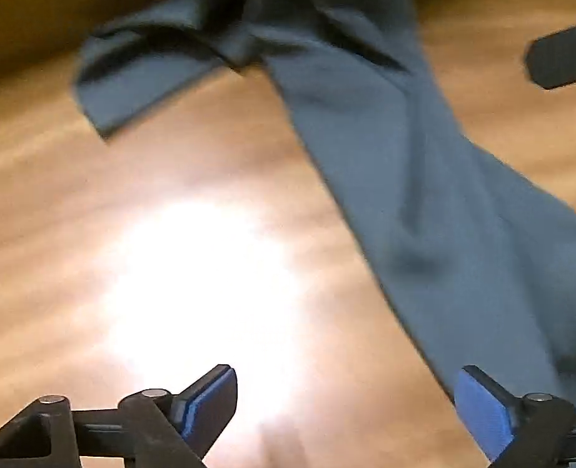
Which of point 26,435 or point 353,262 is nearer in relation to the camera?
point 26,435

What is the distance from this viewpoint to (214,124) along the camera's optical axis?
28.5 centimetres

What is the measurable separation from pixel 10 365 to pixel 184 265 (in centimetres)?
11.7

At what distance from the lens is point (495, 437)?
9.1 centimetres

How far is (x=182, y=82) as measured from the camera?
0.299 m

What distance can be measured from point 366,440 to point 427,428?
0.028m

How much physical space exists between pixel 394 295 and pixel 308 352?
0.050m

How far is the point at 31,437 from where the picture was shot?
81mm

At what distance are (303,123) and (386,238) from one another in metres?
0.089

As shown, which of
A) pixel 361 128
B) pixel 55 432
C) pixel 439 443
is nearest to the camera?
pixel 55 432

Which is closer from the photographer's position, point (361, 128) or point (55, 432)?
point (55, 432)

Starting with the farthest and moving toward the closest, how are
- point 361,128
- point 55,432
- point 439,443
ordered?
point 361,128 → point 439,443 → point 55,432

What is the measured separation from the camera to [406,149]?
0.818 feet

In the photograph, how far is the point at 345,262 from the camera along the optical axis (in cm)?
23.7

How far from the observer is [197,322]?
0.735 ft

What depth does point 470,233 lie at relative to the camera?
226mm

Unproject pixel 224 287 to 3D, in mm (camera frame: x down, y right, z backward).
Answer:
(27, -32, -234)

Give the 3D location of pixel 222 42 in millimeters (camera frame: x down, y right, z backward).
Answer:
(-132, -48, -303)

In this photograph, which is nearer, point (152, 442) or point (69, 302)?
point (152, 442)

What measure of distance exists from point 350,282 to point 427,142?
95mm

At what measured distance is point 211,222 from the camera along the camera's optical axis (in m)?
0.252

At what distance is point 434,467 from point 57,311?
0.206m

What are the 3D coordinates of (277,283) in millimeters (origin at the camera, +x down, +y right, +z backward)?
(25, -5, -234)
